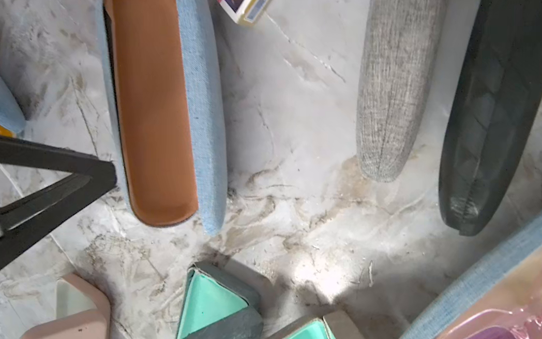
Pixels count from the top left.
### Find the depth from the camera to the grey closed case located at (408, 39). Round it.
Looks like 15 centimeters.

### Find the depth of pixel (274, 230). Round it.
Looks like 27 centimeters.

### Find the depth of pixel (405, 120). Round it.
Looks like 16 centimeters.

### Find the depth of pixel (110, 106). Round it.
Looks like 24 centimeters.

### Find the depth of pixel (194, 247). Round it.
Looks like 32 centimeters.

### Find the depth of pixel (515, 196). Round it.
Looks like 19 centimeters.

